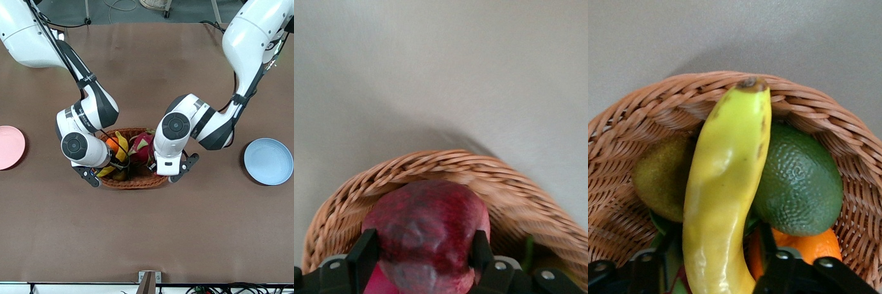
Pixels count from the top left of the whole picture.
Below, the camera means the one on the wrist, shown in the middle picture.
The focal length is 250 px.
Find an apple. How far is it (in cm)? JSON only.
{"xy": [425, 246], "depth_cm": 12.5}
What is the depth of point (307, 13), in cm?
22.6
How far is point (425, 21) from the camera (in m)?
0.23
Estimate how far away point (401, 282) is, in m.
0.13
